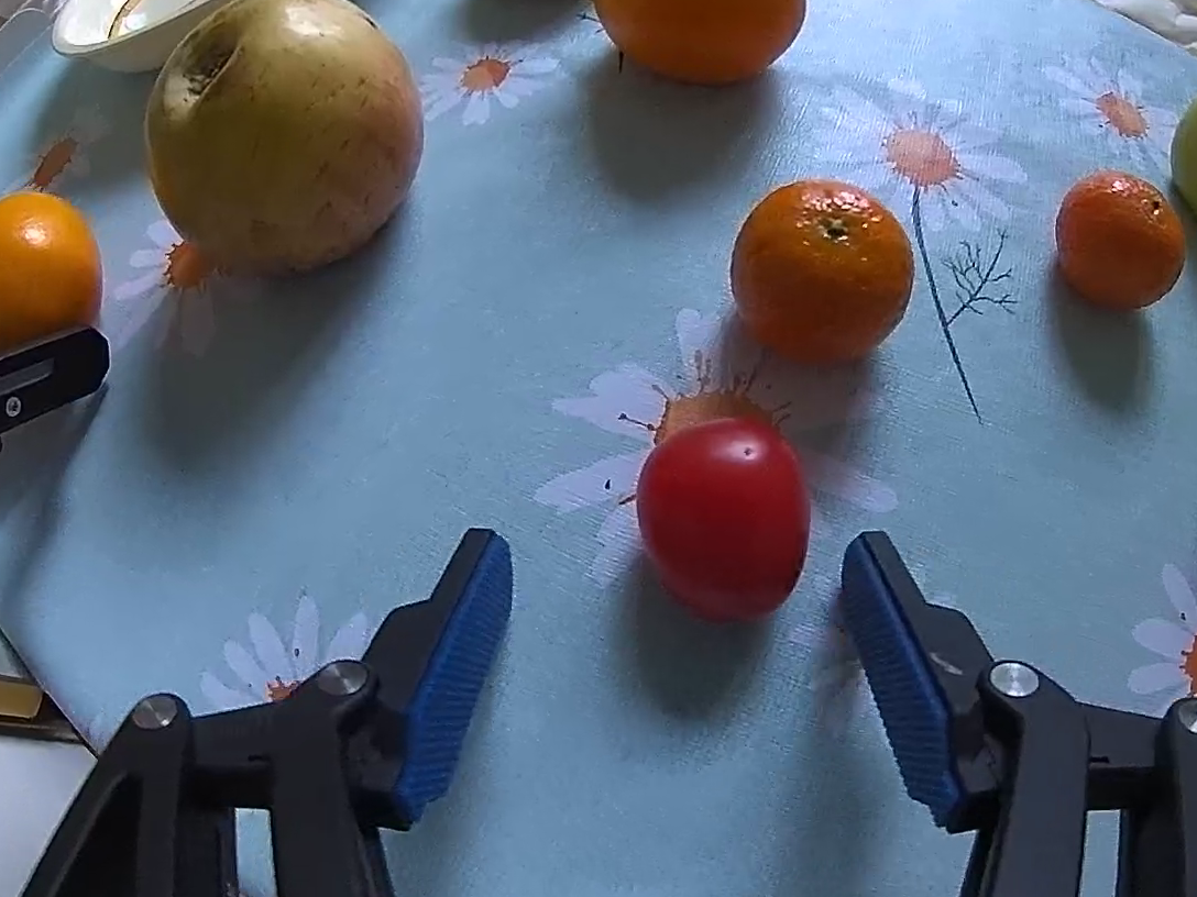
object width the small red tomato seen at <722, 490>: 29 millimeters.
